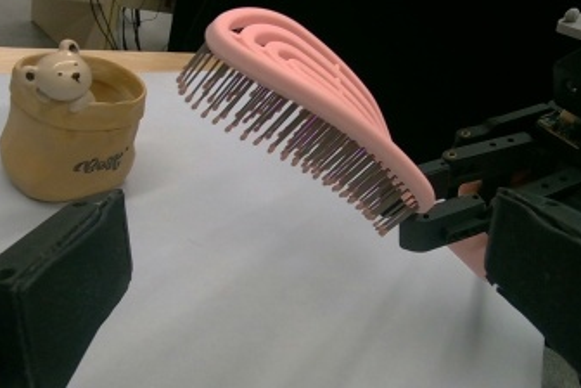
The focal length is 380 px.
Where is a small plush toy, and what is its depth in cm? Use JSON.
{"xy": [61, 75], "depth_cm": 19.6}
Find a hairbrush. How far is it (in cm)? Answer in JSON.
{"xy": [263, 80], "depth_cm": 11.9}
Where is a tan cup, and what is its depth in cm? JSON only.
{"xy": [68, 149], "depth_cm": 22.7}
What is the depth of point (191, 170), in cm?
33.9
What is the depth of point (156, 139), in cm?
35.6
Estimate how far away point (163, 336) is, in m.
0.208
